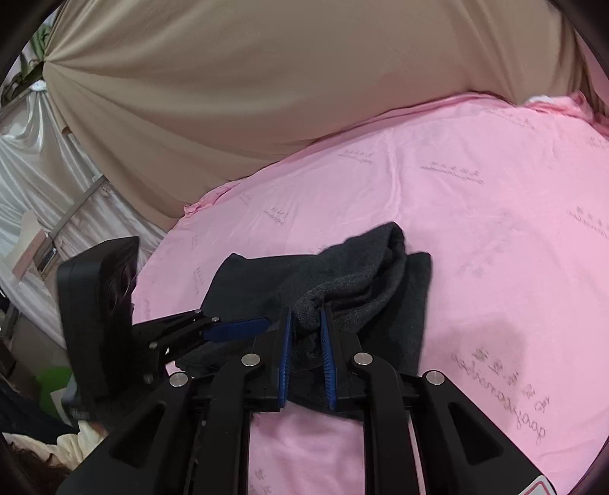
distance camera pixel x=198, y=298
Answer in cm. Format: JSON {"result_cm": 44.7}
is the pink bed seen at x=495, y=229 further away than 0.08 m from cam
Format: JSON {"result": true}
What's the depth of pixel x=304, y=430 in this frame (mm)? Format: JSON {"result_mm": 172}
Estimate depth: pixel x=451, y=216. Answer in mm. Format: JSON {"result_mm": 240}
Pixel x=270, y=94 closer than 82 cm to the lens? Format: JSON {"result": true}
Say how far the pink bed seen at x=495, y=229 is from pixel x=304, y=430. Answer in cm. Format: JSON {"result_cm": 27.7}
